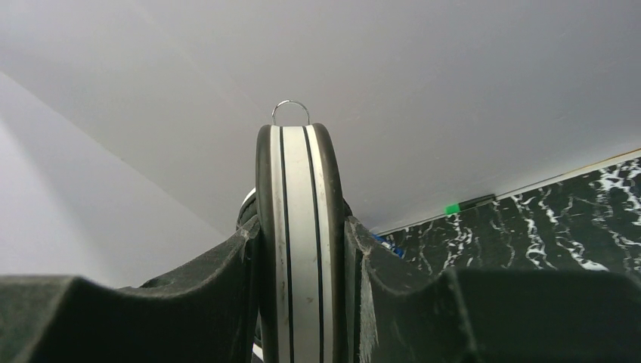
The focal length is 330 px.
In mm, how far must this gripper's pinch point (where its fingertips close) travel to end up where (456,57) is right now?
470

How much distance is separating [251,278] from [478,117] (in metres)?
0.563

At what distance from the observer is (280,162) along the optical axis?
0.447 ft

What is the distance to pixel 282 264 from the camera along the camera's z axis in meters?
0.126

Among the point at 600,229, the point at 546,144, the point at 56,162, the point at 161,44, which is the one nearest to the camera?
the point at 600,229

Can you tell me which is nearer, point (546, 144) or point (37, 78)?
point (546, 144)

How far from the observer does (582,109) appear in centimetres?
51.4

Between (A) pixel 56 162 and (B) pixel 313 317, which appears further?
(A) pixel 56 162

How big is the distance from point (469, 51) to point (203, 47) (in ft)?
1.483

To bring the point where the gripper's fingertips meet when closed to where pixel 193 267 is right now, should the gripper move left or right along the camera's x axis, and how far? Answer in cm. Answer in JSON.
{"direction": "left", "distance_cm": 2.6}

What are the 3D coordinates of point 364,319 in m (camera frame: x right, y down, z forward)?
(0.011, 0.033, 0.081)

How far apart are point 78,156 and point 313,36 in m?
0.627

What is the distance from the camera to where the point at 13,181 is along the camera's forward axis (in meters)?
0.654

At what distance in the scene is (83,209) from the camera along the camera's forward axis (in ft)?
2.390

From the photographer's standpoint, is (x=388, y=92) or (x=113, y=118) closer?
(x=388, y=92)

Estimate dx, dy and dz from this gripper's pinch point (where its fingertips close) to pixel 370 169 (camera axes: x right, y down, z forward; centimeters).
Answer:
(11.2, -5.1, 54.7)

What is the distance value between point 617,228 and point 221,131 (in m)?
0.720

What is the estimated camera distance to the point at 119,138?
31.76 inches

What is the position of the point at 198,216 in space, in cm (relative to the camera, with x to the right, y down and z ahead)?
(-35.6, 9.2, 94.9)

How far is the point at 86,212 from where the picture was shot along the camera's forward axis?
731 mm

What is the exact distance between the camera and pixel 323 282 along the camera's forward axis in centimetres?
12.8

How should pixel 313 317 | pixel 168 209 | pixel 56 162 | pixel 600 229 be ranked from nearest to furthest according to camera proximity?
1. pixel 313 317
2. pixel 600 229
3. pixel 56 162
4. pixel 168 209

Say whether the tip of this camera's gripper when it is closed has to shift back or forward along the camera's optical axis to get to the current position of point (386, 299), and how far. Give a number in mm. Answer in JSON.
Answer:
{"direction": "back", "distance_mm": 95}

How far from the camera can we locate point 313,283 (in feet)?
0.418

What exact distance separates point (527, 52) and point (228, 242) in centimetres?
54.4

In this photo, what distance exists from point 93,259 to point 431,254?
0.721 metres

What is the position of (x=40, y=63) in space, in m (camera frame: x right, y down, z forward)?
(-0.606, -0.261, 0.701)
